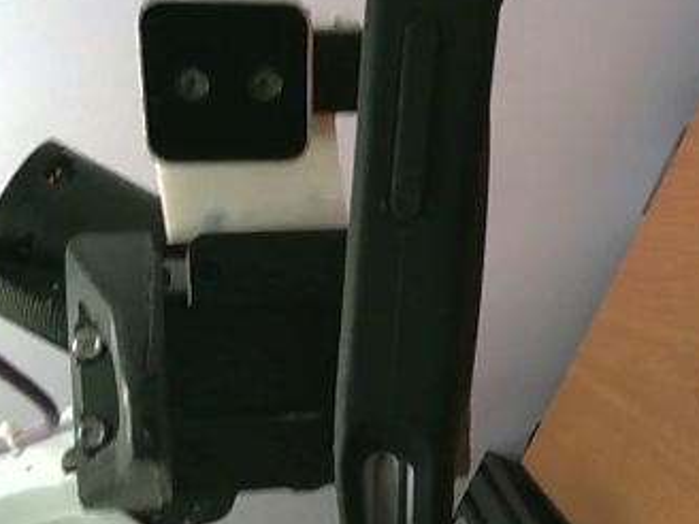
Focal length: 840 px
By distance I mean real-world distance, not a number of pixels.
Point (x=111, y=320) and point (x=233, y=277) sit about 4.2 cm from each other.
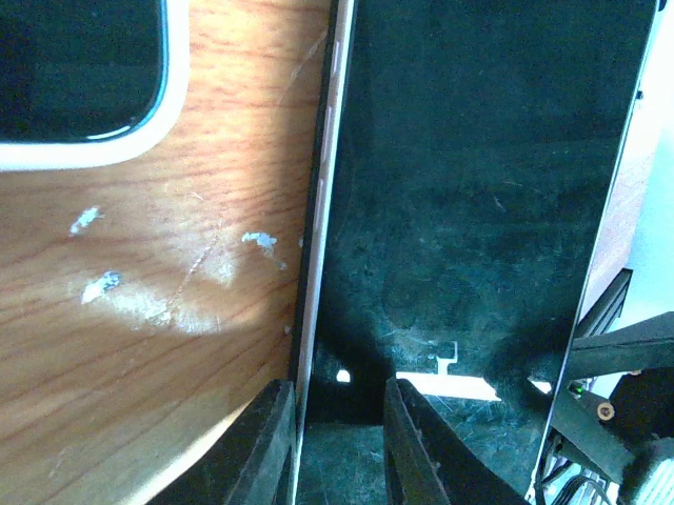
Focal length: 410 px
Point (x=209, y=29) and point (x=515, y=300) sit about 9.3 cm from each other.
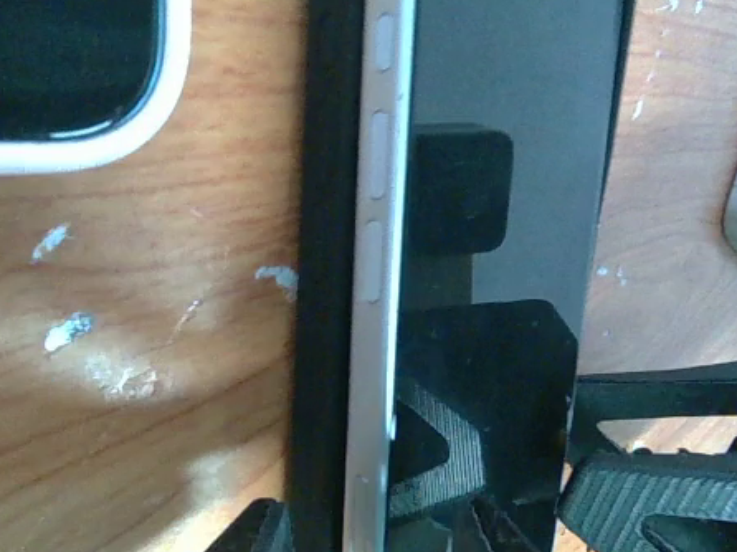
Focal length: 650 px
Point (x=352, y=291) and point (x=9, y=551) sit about 5.8 cm from each other.
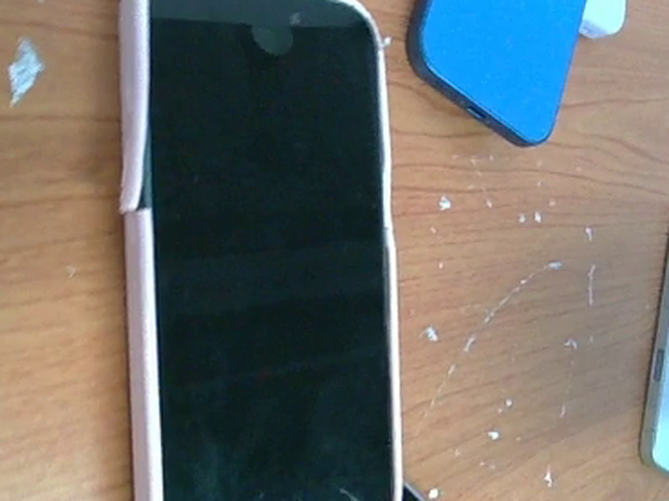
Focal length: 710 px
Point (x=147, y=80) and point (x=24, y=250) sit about 4.6 cm from each other.
